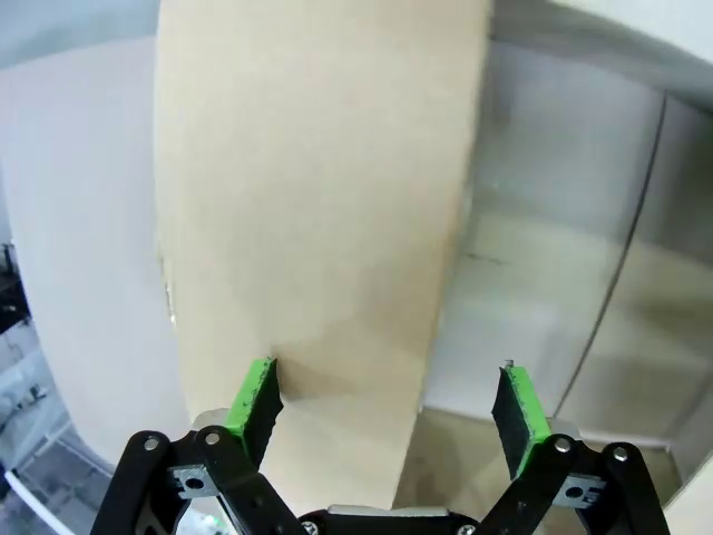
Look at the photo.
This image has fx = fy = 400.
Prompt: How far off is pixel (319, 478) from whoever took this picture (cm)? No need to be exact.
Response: 19 centimeters

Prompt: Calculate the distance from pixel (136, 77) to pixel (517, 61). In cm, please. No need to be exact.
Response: 26 centimeters

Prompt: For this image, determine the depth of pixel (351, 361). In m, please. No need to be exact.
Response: 0.15 meters

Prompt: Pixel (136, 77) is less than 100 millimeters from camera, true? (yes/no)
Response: No

